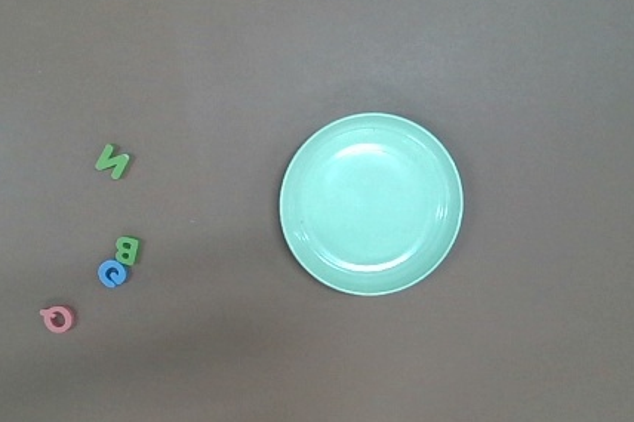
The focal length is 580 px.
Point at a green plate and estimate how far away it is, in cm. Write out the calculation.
Pixel: (371, 203)
Endpoints: (279, 204), (464, 204)
Apparent size = 464 − 279 = 185 px
Real size ≈ 20.0 cm
Distance from the camera = focal length × real size ÷ apparent size = 580 × 20.0 ÷ 185 = 62.7 cm
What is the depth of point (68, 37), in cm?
62.0
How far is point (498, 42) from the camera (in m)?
0.61
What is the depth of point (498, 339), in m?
0.67
